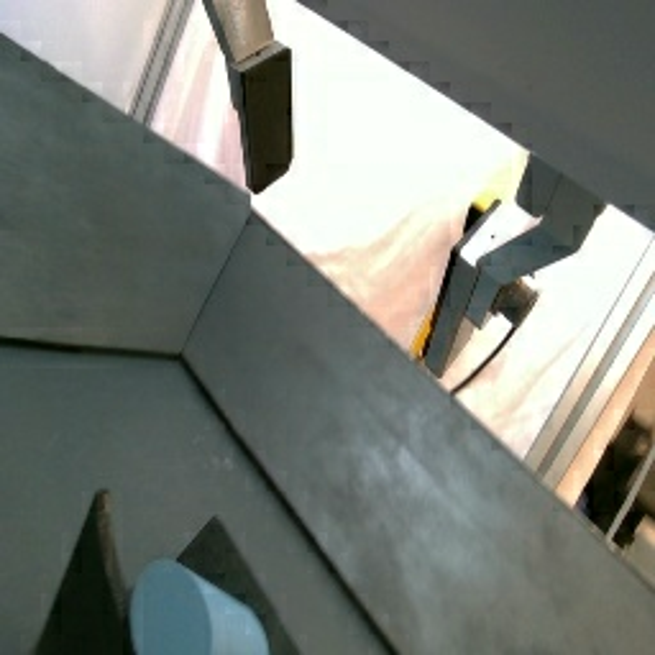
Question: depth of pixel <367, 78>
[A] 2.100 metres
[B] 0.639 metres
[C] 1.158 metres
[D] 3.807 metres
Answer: B

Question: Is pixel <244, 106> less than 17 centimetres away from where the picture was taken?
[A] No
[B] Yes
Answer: B

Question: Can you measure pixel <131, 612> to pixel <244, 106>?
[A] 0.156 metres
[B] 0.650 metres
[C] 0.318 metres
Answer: A

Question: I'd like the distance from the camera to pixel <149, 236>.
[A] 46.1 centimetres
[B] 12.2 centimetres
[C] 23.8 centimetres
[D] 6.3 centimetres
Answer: A

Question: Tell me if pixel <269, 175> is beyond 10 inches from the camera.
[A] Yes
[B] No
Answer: B

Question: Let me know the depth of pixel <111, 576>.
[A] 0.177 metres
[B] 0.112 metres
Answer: A

